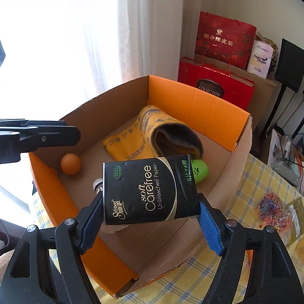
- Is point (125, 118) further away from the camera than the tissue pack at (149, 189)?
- yes
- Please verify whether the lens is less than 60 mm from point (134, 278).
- no
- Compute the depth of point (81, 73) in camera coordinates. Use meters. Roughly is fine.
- It's roughly 0.32 m from the lens.
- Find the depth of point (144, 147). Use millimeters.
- 257 mm from the camera.
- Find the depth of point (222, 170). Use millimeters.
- 239 mm or so.
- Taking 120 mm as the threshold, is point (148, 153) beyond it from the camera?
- yes
